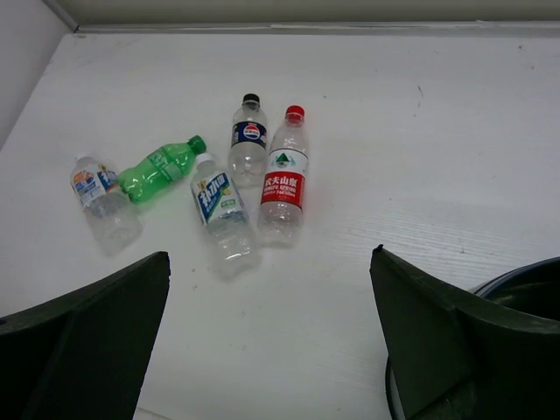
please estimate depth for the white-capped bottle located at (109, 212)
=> Roughly 22.2 in
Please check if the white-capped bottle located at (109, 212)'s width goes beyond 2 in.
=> Yep
